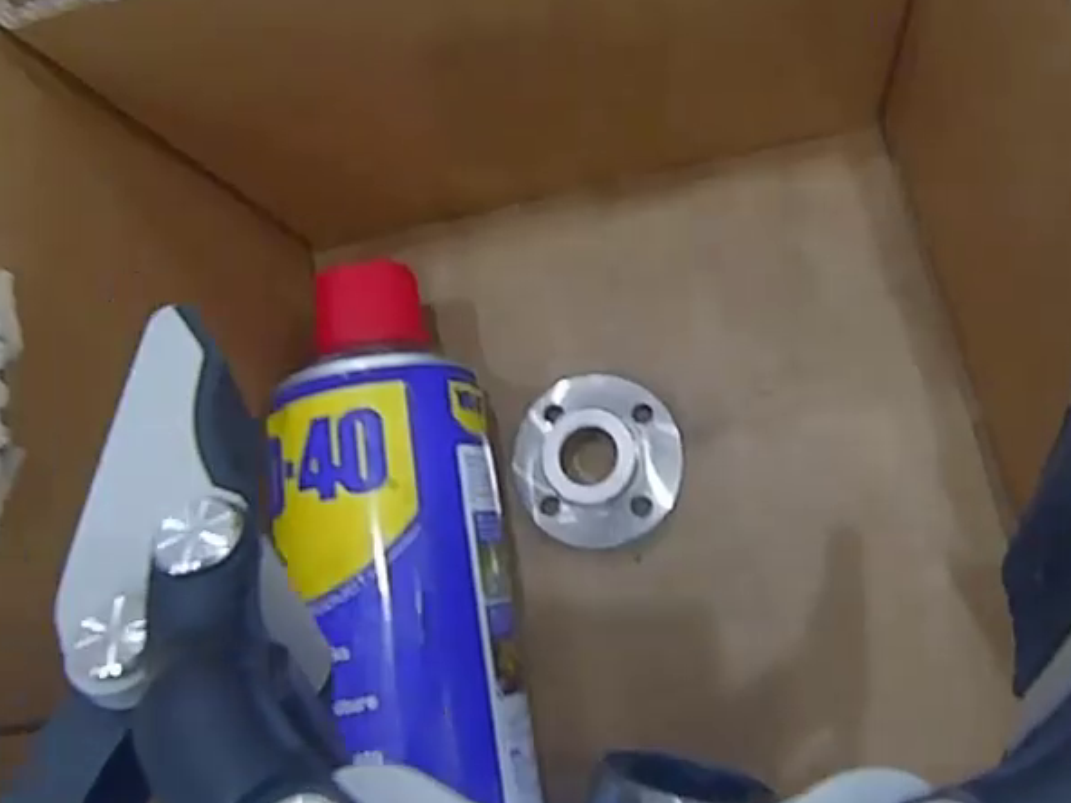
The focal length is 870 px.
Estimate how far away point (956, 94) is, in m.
0.227
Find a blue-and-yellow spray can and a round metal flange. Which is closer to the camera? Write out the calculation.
Blue-and-yellow spray can: at (386, 543), depth ≈ 22.3 cm
Round metal flange: at (603, 456), depth ≈ 28.2 cm
Compare the depths: 22.3 < 28.2
Answer: blue-and-yellow spray can
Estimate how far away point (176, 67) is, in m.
0.211
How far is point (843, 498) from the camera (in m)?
0.268
